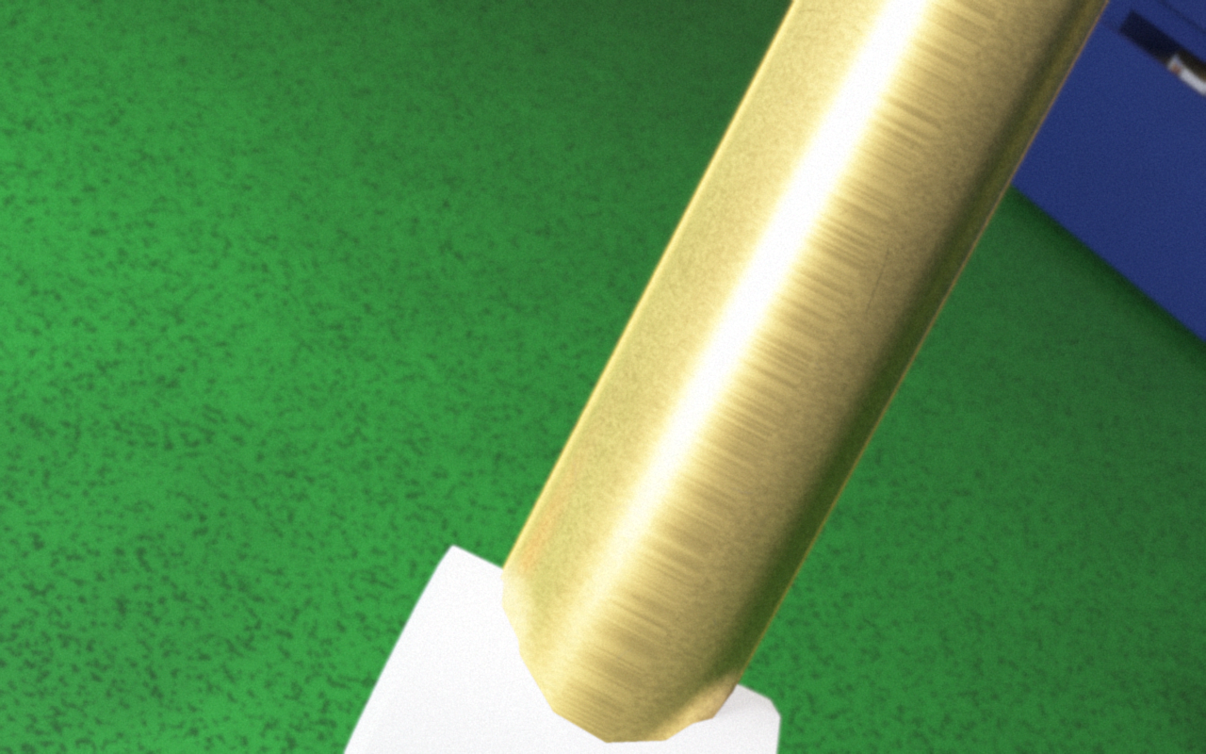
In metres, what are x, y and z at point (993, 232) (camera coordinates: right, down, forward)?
(0.244, -0.090, 1.301)

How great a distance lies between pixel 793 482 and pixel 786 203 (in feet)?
0.148

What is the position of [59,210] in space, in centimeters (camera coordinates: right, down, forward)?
(-21.7, -6.6, 83.2)

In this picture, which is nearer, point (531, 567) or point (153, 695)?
point (531, 567)

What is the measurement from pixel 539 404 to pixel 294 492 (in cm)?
15.6

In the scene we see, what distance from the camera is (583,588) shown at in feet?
1.113

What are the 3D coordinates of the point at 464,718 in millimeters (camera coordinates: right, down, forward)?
(-22, 55, 337)

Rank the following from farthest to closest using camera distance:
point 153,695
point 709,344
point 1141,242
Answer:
point 1141,242 > point 153,695 > point 709,344

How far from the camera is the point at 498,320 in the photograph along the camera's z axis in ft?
3.020

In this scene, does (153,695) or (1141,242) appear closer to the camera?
(153,695)

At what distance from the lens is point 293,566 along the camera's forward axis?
0.713m

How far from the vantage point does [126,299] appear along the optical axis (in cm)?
80.2

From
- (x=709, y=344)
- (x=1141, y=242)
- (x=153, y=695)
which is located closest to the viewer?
(x=709, y=344)

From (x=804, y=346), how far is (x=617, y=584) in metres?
0.049

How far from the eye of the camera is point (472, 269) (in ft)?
3.115

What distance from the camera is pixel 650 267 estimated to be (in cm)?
103.6

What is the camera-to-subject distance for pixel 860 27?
32.2 cm

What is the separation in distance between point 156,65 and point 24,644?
0.418 m

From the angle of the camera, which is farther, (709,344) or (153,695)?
(153,695)

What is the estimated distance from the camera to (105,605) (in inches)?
25.76

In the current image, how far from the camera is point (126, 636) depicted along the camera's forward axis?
64.7cm

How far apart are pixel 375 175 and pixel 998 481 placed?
33.5 centimetres
